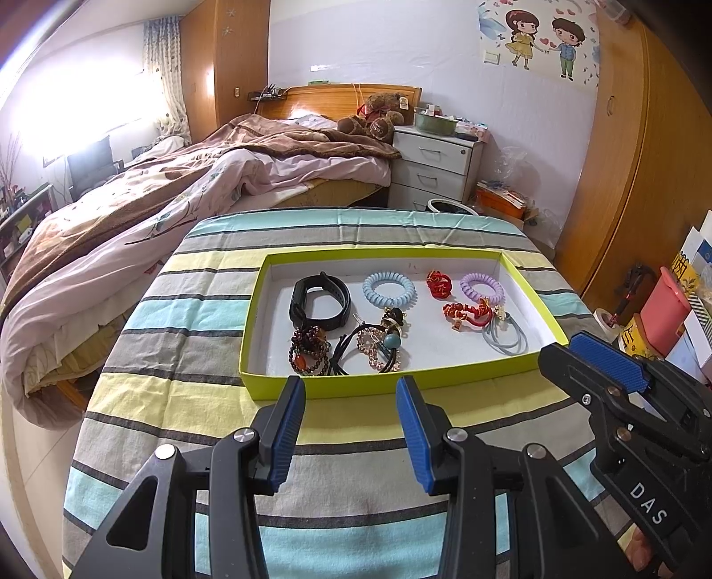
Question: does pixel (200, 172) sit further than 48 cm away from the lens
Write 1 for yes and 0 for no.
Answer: 1

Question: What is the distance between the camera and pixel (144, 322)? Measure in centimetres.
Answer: 22.9 cm

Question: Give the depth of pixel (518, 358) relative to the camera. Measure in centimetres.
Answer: 18.5 cm

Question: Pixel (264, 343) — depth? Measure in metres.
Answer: 0.224 m

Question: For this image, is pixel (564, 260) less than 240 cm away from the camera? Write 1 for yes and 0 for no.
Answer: 1

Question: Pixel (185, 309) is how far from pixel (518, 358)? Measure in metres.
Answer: 0.313 m

